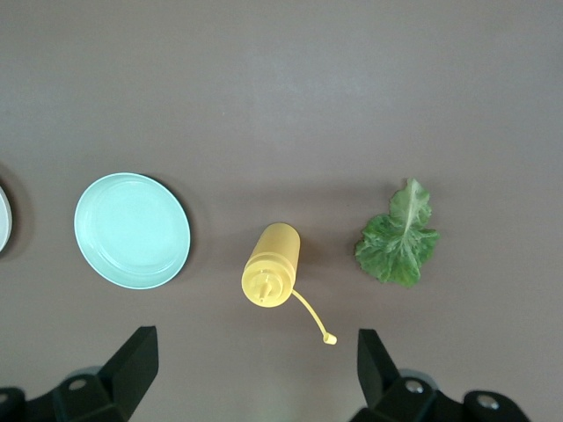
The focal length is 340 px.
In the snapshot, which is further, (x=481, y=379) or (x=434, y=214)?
(x=481, y=379)

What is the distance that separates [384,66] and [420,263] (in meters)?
0.303

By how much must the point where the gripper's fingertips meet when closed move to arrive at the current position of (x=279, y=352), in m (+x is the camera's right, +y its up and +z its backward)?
(0.003, -0.191, -0.445)

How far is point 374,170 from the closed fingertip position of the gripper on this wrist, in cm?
40.6

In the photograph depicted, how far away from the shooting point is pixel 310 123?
513 millimetres

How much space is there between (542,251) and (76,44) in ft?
2.585

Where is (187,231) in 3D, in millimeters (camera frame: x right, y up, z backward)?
(-154, -31, -549)

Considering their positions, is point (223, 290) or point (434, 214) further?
point (223, 290)

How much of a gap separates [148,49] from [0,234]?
1.361 ft

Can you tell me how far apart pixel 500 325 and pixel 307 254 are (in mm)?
341

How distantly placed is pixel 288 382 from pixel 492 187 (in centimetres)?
47.9

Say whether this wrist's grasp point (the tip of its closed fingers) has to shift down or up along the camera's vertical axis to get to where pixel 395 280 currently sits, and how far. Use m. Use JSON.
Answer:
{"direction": "down", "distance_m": 0.051}

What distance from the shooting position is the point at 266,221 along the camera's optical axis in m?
0.555

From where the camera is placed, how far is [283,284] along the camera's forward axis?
398mm

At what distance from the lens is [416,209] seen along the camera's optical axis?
1.659 feet

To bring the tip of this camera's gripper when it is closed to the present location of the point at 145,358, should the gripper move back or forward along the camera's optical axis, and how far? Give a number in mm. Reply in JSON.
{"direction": "back", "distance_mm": 27}

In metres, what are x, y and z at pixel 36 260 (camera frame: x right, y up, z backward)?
(-0.451, -0.088, -0.614)

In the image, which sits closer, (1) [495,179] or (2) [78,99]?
(1) [495,179]

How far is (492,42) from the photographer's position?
18.26 inches

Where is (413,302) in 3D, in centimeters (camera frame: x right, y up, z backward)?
(21.5, -15.0, -56.3)

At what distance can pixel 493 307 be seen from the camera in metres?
0.551

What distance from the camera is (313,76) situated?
0.497 meters

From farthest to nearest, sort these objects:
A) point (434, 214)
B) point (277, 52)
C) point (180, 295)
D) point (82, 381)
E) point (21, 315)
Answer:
point (21, 315), point (180, 295), point (434, 214), point (277, 52), point (82, 381)

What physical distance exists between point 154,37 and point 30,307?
544mm

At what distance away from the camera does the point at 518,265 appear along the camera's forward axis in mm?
531

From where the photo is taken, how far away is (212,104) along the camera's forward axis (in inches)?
20.50

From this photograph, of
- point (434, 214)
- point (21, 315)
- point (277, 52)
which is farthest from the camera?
point (21, 315)
